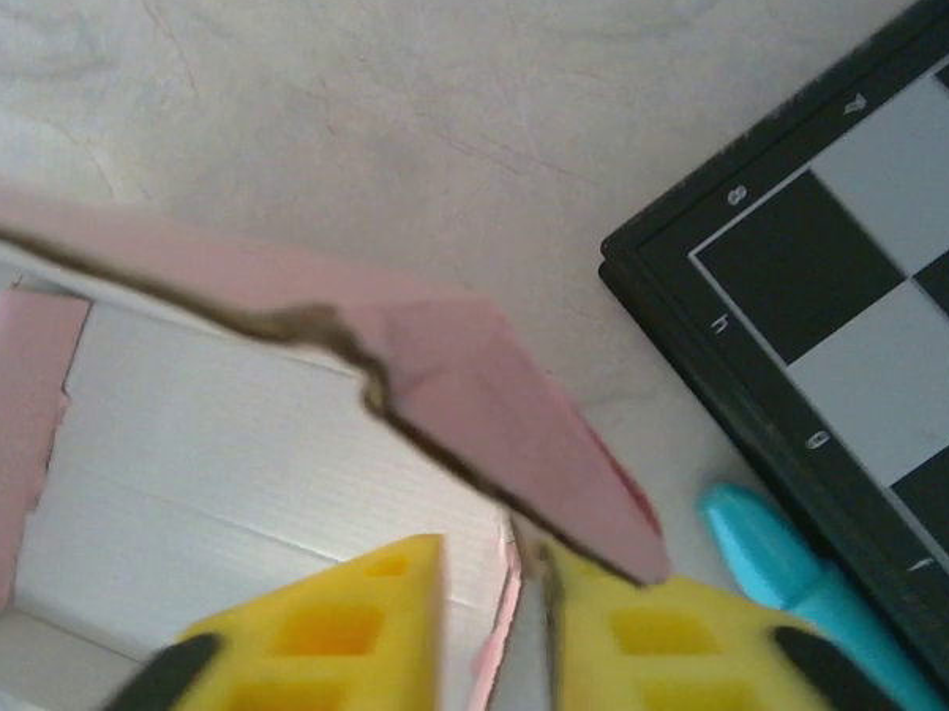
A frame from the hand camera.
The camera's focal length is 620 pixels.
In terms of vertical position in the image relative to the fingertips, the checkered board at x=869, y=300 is further up.
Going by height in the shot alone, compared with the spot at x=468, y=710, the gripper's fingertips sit higher.
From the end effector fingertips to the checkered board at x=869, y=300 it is 0.13 meters.
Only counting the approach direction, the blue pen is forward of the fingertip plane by 0.06 meters.
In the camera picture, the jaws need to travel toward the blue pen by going down.
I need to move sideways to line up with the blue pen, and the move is 0.08 meters right.
